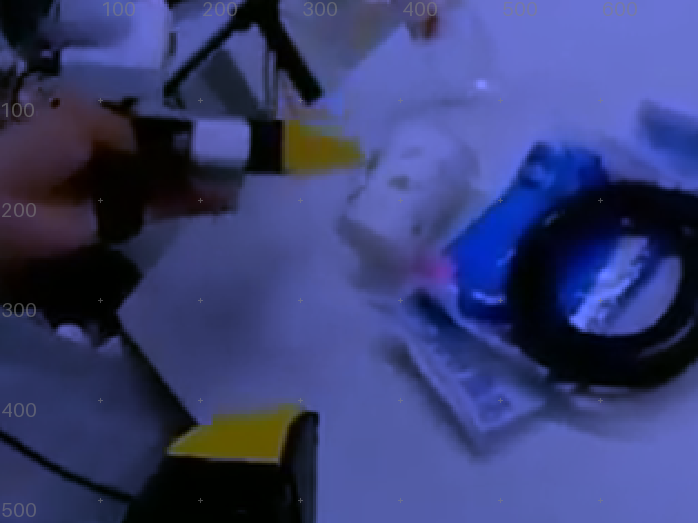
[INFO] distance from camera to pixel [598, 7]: 0.485 m
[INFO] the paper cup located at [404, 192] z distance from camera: 0.348 m
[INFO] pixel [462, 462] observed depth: 0.261 m
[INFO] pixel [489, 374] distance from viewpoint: 0.266 m
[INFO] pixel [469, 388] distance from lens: 0.263 m
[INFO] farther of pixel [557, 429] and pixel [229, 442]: pixel [557, 429]
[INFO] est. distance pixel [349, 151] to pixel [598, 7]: 0.341 m
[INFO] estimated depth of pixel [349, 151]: 0.325 m
